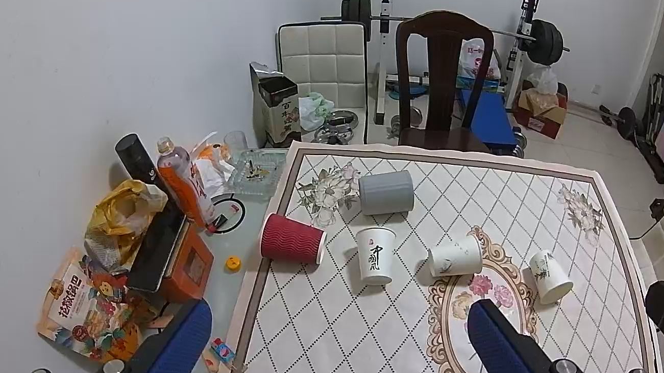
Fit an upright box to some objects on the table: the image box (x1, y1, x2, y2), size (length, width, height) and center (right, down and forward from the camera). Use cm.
white paper cup: [529, 250, 573, 305]; [9.8, 6.5, 7.0]; [40.6, 17.1, 47.7] cm
white paper cup: [428, 235, 482, 277]; [9.3, 5.8, 6.9]; [21.9, 13.5, 52.9] cm
white paper cup: [356, 227, 396, 285]; [9.1, 6.4, 6.6]; [7.9, 13.2, 54.8] cm
red paper cup: [260, 213, 326, 264]; [11.0, 6.5, 8.4]; [-6.7, 10.8, 57.3] cm
gray cup: [359, 170, 414, 215]; [10.3, 5.7, 8.3]; [11.0, 2.5, 63.4] cm

